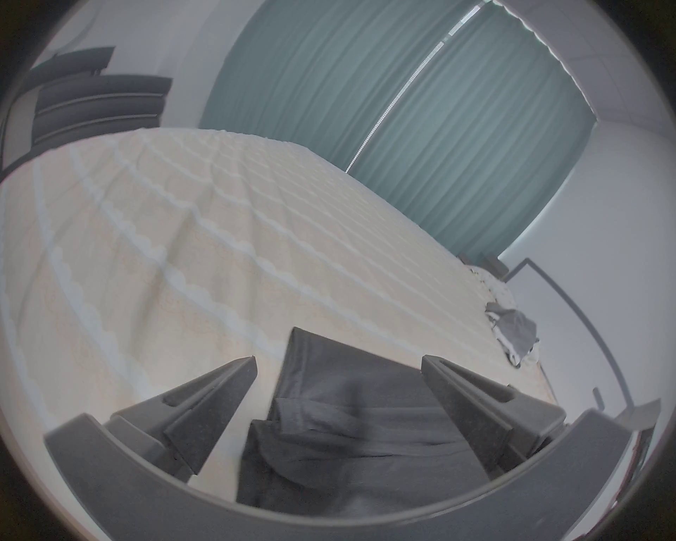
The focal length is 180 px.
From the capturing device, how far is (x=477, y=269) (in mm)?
1251

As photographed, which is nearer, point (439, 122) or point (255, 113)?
point (439, 122)

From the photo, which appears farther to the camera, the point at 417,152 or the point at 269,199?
the point at 417,152

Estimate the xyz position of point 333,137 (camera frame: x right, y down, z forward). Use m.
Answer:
(-0.032, -1.106, 1.318)

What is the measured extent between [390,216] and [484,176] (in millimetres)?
1208

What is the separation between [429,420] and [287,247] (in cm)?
26.8

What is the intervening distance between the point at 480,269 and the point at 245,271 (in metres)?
1.635

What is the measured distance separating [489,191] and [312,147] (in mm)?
1616

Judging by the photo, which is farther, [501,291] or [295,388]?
[501,291]

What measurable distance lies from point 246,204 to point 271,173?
206 mm

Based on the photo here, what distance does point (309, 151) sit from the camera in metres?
0.987

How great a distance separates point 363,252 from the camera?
14.11 inches

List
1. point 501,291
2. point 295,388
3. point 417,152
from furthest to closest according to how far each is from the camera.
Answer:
point 417,152
point 501,291
point 295,388

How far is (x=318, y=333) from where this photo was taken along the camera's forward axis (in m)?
0.172

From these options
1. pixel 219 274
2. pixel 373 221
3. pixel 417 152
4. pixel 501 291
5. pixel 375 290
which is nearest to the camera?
pixel 219 274

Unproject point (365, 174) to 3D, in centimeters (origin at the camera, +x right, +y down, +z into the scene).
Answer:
(24.0, -81.6, 143.6)

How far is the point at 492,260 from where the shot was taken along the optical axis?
147.7 cm

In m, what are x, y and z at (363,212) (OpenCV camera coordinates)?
(0.088, -0.193, 0.586)

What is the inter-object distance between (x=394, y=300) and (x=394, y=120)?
1.539 m

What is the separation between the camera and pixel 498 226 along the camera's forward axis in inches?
54.51

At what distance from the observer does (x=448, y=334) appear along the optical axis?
318mm

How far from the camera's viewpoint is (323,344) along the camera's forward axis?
0.520 feet

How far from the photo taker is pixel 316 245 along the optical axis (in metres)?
0.280
